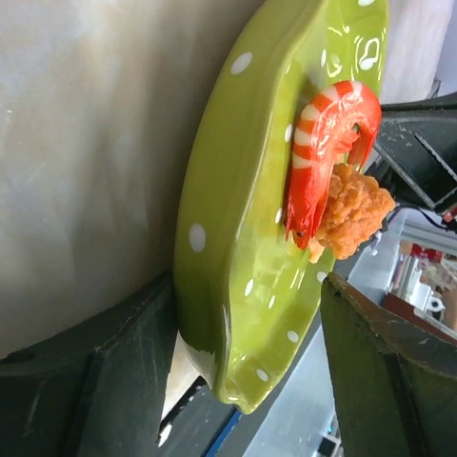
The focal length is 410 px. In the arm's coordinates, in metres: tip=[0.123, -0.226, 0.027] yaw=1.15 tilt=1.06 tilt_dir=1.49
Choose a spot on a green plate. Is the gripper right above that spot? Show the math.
Green plate: at (312, 42)
Spot straight below the gripper: (245, 281)
Gap right in the image: about 0.027 m
Gap up in the image: about 0.078 m
Image right, in the arm's axes = (cos(yaw), sin(yaw)) = (cos(1.15), sin(1.15)) = (0.408, 0.913)
Image up, in the arm's axes = (-sin(yaw), cos(yaw)) = (-0.913, 0.408)
Move = gap right * image right + gap up * image up = 0.027 * (0.408, 0.913) + 0.078 * (-0.913, 0.408) = (-0.060, 0.056) m
Target = tip + move = (0.123, -0.226) + (-0.060, 0.056) = (0.063, -0.170) m
Distance to move = sqrt((-0.060)^2 + 0.056^2) = 0.082 m
Lined up (within 0.02 m)? 0.082 >= 0.02, so no
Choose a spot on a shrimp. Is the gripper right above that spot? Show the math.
Shrimp: at (343, 109)
Spot straight below the gripper: (245, 281)
Gap right in the image: about 0.036 m
Gap up in the image: about 0.056 m
Image right, in the arm's axes = (cos(yaw), sin(yaw)) = (cos(1.15), sin(1.15)) = (0.408, 0.913)
Image up, in the arm's axes = (-sin(yaw), cos(yaw)) = (-0.913, 0.408)
Move = gap right * image right + gap up * image up = 0.036 * (0.408, 0.913) + 0.056 * (-0.913, 0.408) = (-0.036, 0.056) m
Target = tip + move = (0.123, -0.226) + (-0.036, 0.056) = (0.087, -0.170) m
Distance to move = sqrt((-0.036)^2 + 0.056^2) = 0.067 m
Lined up (within 0.02 m)? 0.067 >= 0.02, so no
